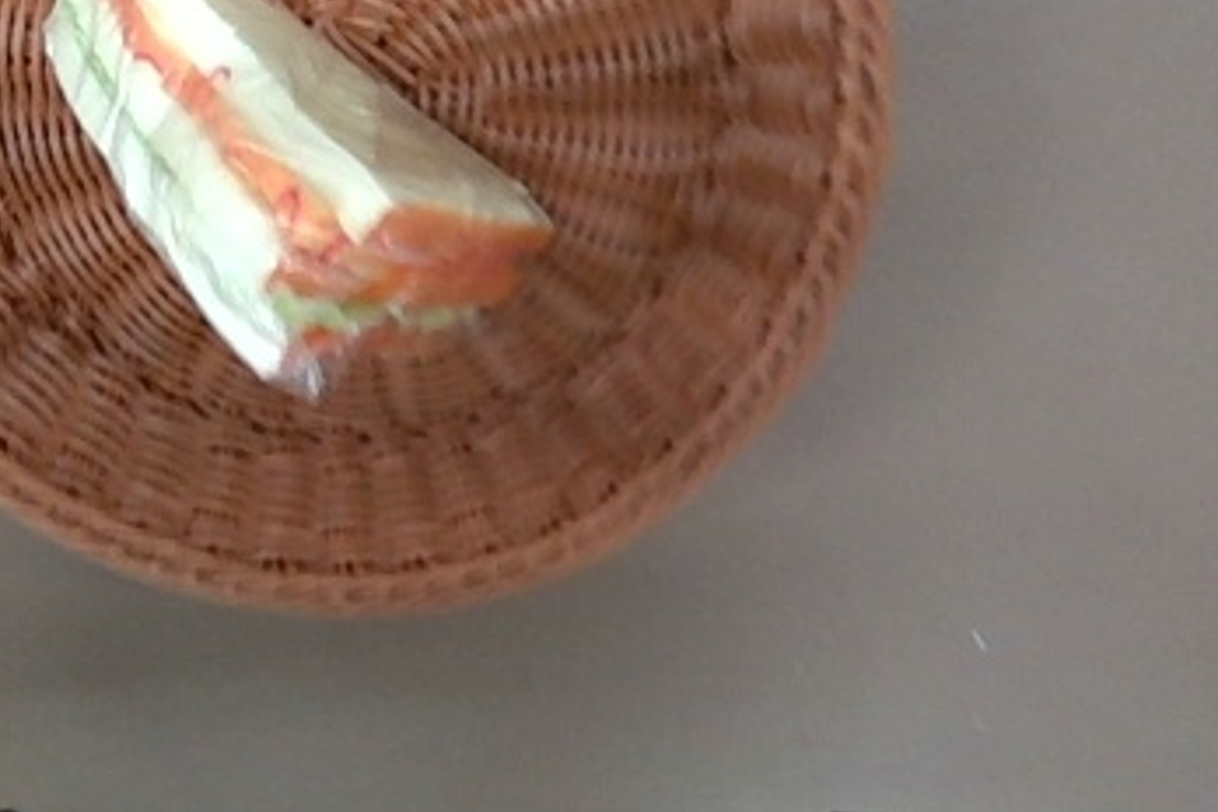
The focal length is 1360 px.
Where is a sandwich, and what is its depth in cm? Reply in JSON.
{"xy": [281, 145], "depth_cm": 29.5}
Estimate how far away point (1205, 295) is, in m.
0.43
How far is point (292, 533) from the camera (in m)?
0.41
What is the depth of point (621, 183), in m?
0.40
